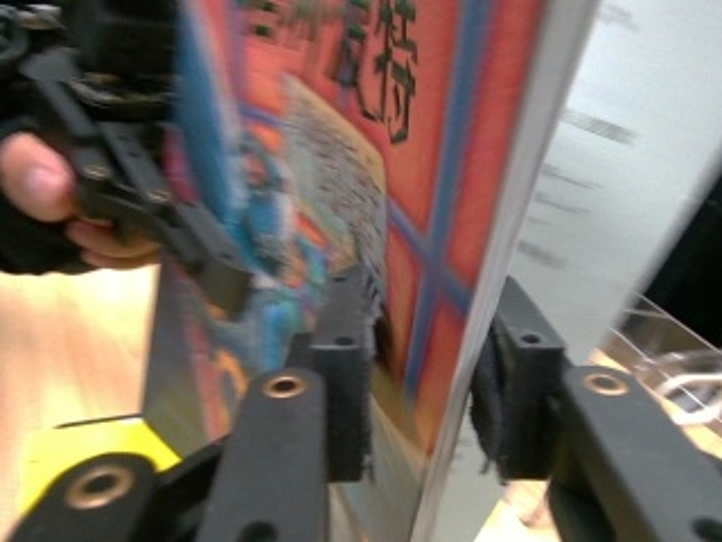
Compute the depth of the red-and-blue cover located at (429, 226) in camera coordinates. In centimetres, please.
about 9.5 cm
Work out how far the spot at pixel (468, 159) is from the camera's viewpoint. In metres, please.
about 0.084 m
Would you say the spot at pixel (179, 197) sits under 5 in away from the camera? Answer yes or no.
no
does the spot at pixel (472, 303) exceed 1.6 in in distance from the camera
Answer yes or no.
yes
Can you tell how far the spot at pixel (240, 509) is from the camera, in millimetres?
about 50 mm
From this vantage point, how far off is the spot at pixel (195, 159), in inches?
about 7.1 in
